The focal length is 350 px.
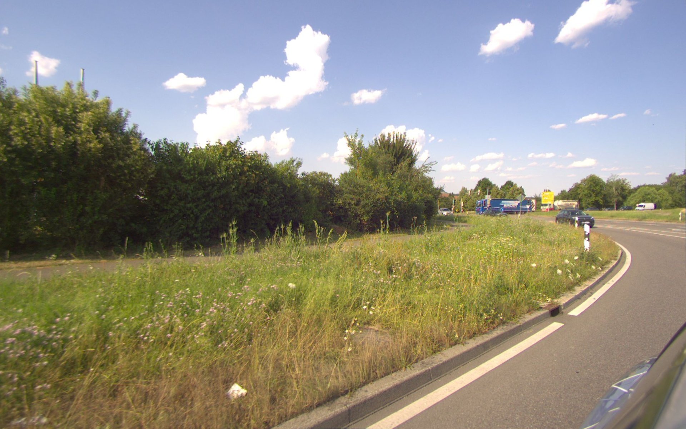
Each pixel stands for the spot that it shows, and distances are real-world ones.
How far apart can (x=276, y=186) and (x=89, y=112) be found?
642cm

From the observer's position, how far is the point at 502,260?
306 inches

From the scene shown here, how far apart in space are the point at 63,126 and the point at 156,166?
2.05 m

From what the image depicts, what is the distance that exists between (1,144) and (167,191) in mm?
3457

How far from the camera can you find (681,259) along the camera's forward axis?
11.0 m

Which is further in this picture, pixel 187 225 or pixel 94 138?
pixel 187 225

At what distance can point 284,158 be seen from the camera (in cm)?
1542

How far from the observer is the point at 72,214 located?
8.52 meters

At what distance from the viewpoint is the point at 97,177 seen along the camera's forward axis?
861cm

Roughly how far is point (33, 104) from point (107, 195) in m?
2.32

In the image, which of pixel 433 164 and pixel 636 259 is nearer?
pixel 636 259

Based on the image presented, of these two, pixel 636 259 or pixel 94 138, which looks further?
pixel 636 259

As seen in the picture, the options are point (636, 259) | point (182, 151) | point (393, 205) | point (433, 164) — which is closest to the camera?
point (182, 151)

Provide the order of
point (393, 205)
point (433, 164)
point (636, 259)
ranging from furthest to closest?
point (433, 164) > point (393, 205) > point (636, 259)

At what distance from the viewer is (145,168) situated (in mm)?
9077

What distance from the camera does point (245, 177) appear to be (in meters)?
11.6

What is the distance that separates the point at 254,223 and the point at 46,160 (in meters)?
6.45

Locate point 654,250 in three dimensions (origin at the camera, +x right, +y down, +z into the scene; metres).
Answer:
(12.16, 1.47, 13.64)

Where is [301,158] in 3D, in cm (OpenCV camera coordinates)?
(-160, -217, 1533)

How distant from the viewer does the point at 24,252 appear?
8563 millimetres

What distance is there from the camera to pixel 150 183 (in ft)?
31.8

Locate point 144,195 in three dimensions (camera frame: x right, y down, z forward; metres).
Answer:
(-5.33, -0.41, 9.73)

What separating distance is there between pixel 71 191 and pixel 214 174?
3402 mm
